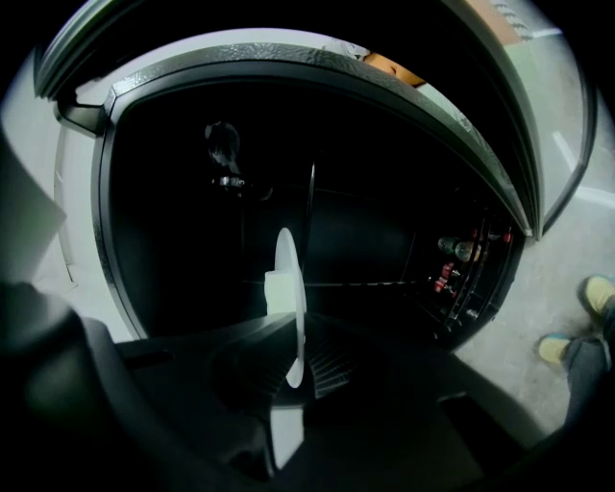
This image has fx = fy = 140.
Prompt: distance camera the surface at (437, 282)
Response: About 12.8 in.

Prompt: In three-dimensional space, how far apart are the surface at (223, 338) and the surface at (437, 282)?
Response: About 19.5 in.

Prompt: the depth at the surface at (223, 338)?
Response: About 2.2 in.

